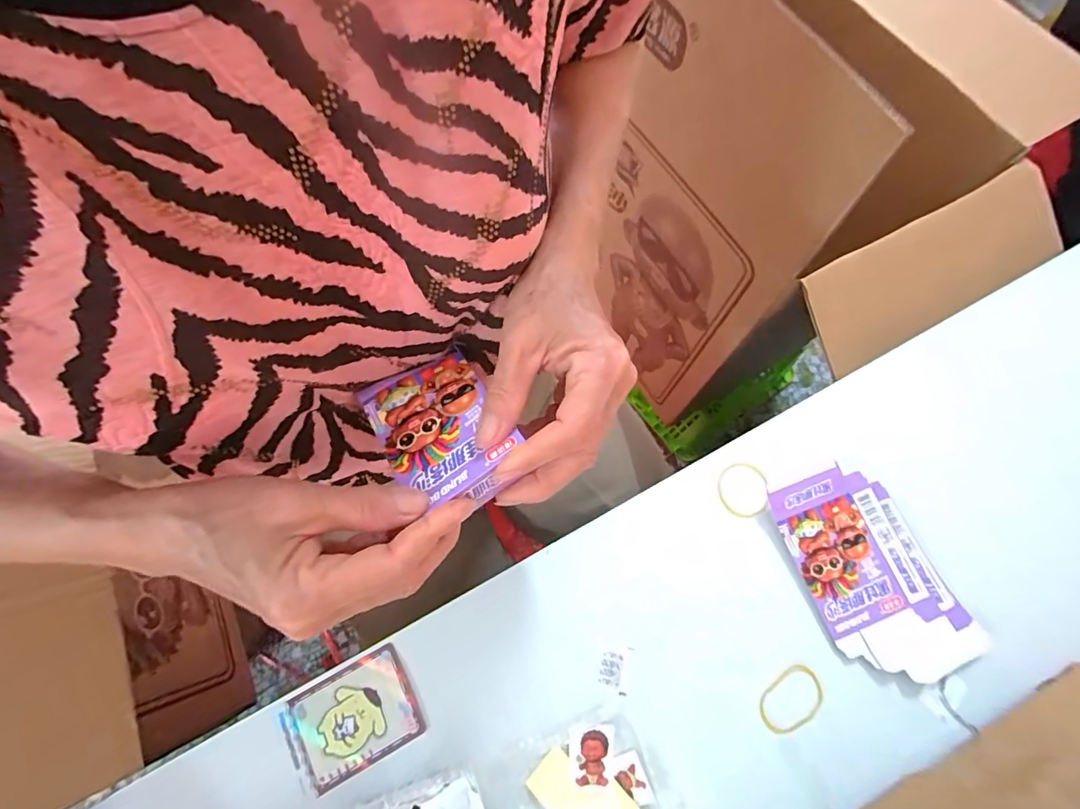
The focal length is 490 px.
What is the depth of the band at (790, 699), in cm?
34.5
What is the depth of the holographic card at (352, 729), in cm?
33.6
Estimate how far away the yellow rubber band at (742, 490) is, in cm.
39.4
